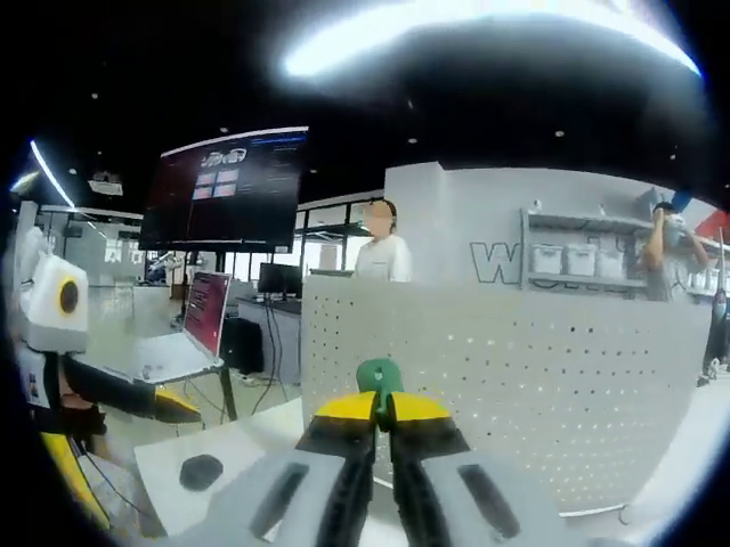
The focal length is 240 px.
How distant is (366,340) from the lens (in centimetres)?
34.7

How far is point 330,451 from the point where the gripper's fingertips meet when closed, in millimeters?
76

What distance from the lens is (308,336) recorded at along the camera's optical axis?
16.14 inches

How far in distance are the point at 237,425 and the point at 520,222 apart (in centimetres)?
290.3

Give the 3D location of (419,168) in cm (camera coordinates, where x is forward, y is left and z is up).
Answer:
(278.8, -49.7, 140.6)

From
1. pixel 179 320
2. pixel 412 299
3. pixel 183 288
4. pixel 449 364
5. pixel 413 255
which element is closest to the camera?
pixel 449 364

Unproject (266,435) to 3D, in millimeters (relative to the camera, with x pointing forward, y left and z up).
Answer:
(419, 258, -356)

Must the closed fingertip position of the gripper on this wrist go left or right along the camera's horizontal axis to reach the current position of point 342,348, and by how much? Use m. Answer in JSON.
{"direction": "left", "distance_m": 0.070}

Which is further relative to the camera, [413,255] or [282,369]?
[413,255]

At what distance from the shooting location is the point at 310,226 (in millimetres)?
4780

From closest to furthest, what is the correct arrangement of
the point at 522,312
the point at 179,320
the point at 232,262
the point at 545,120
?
the point at 522,312 → the point at 545,120 → the point at 179,320 → the point at 232,262

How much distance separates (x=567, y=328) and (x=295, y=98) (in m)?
2.604

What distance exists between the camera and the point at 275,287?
2.729 meters

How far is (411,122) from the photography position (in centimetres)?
214.7

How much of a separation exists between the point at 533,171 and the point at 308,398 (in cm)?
307.5

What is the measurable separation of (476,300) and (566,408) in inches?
7.61

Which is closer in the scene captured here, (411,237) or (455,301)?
(455,301)

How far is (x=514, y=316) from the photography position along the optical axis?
0.247m

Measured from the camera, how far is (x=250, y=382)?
204.1cm

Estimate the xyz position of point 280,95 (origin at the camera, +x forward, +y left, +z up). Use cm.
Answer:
(166.9, 96.2, 178.1)

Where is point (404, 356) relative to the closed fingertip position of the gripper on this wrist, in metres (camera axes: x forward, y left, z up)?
(0.188, -0.022, -0.049)

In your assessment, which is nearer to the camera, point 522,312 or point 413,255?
point 522,312

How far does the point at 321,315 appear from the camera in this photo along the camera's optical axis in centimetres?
39.5

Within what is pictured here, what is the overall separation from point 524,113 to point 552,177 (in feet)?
2.996

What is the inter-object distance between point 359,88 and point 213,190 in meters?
1.922

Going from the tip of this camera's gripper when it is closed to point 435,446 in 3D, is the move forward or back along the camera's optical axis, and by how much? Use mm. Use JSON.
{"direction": "back", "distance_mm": 68}

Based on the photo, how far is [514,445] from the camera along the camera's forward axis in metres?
0.227
